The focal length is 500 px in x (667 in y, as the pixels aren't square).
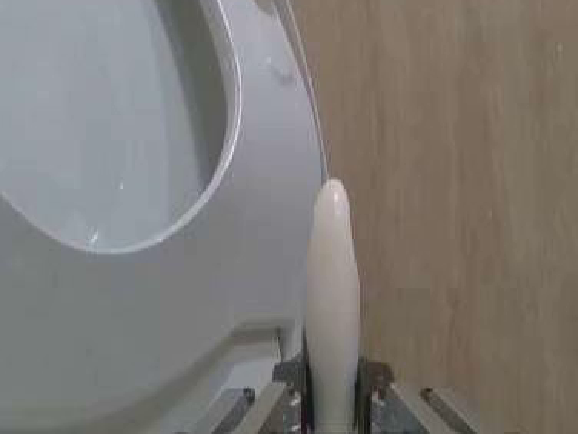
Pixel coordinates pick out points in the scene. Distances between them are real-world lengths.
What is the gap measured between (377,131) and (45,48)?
1.553 ft

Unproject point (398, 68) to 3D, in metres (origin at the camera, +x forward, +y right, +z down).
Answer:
(0.698, 0.156, -0.157)

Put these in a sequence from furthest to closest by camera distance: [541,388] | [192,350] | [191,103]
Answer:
[541,388]
[191,103]
[192,350]

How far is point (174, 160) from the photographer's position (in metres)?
0.39

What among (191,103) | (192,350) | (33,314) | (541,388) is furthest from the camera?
(541,388)

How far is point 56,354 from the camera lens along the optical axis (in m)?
0.26

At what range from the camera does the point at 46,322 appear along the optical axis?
0.25 m

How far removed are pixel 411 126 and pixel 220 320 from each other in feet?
1.39

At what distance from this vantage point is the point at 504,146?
0.59 meters

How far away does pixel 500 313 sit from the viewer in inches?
22.65

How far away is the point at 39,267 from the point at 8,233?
1.9 cm

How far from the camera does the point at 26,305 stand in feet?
0.81

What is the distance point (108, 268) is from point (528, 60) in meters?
0.51

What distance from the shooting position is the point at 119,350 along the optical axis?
0.29 m

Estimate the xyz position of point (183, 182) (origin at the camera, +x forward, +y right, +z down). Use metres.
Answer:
(0.388, -0.080, -0.020)

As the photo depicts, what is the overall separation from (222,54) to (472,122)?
372 millimetres

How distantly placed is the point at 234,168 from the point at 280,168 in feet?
0.14

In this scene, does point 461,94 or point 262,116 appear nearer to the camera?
point 262,116

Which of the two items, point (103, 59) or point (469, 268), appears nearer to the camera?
point (103, 59)

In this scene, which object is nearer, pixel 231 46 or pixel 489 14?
pixel 231 46

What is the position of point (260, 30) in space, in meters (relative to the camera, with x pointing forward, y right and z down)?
(0.400, -0.022, -0.112)

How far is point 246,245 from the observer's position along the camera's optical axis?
342mm

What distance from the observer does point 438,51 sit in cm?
65.7
